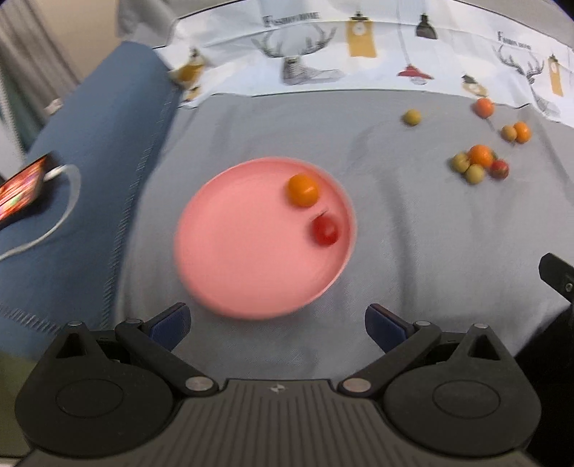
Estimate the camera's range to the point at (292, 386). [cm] Around 5.9 cm.
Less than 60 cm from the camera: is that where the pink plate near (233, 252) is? Yes.
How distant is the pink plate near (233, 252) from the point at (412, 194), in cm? I get 23.1 cm.
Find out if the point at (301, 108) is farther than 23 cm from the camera Yes.
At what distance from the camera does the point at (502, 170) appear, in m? The depth is 0.292 m.
